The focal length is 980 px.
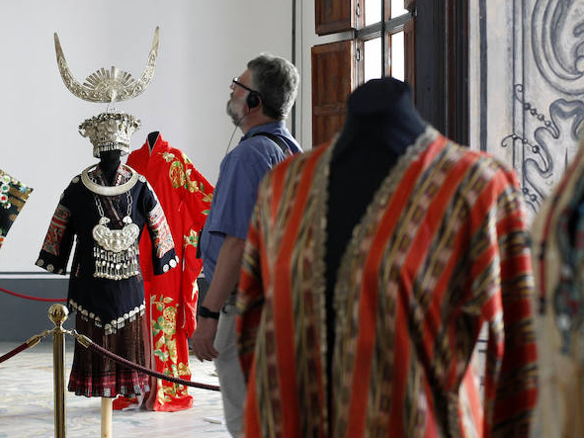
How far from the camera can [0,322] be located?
28.4 ft

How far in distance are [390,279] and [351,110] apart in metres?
0.35

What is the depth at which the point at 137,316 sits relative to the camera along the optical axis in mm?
4613

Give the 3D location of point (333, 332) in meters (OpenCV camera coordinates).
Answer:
(0.07, 0.19, 1.67)

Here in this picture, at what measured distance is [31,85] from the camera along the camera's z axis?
8806 mm

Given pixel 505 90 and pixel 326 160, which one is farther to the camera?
pixel 505 90

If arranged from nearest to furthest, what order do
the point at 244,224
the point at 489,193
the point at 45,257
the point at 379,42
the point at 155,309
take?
the point at 489,193 < the point at 244,224 < the point at 45,257 < the point at 155,309 < the point at 379,42

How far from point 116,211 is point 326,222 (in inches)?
120

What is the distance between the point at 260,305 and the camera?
1880 mm

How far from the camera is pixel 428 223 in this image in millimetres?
1589

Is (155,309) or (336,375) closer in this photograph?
(336,375)

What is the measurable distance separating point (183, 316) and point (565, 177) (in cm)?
503

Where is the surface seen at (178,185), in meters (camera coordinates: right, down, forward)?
(-0.72, -0.21, 6.17)

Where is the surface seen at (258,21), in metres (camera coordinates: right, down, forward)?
(-0.31, -1.80, 8.90)

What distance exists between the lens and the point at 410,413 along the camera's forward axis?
1.57 metres

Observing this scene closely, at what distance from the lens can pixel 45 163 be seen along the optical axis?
28.9 feet

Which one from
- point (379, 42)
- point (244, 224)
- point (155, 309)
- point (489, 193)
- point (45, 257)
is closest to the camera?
point (489, 193)

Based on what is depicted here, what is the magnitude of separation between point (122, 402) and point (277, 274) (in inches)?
181

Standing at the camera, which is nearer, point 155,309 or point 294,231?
point 294,231

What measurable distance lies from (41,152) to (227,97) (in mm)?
1746

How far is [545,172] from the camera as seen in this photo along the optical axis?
2.95m

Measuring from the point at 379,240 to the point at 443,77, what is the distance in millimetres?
1417

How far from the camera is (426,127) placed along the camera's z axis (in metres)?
1.75
